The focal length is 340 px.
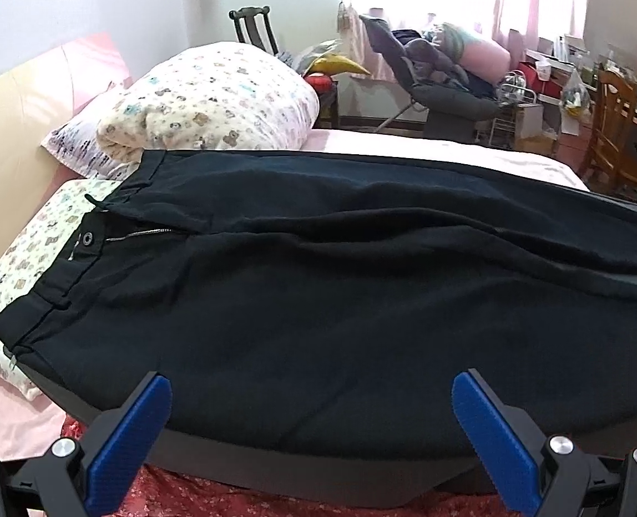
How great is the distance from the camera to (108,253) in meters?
0.297

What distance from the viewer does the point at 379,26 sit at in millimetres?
1328

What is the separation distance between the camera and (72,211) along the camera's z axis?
0.798 m

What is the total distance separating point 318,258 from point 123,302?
0.174m

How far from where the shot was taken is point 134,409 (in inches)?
3.26

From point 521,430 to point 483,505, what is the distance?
0.445 m

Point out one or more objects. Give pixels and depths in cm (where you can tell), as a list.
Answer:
- patterned pillow (215, 106): 76.0 cm
- wooden chair (614, 133)
- dark board (292, 466)

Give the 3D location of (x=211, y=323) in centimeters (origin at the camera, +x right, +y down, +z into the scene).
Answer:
(-8.0, 4.8, 24.3)

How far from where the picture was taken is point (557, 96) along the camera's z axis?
1.565 meters

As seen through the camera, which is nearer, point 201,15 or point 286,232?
point 286,232

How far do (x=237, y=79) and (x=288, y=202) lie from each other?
712 mm

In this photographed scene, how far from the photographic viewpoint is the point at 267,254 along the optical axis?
0.947ft

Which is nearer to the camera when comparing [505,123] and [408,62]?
[408,62]

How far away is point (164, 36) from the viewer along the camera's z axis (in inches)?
61.93

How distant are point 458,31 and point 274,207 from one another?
1609 millimetres

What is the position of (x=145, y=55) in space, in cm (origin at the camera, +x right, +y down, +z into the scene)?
(-93.1, -112.8, 145.6)

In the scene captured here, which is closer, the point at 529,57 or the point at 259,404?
the point at 259,404

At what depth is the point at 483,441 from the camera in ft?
0.278
